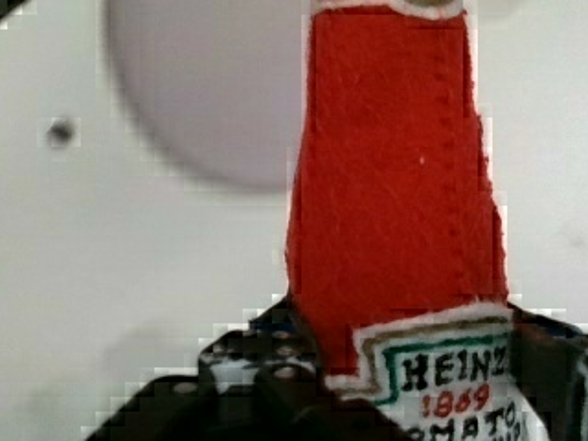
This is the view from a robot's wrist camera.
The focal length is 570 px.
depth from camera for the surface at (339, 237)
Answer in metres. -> 0.145 m
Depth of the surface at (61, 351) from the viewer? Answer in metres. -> 0.409 m
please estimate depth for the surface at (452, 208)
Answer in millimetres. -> 148 mm
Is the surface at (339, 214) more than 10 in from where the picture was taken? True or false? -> false
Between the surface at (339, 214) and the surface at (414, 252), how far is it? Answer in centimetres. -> 2.2 cm
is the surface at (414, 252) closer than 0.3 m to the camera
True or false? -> true
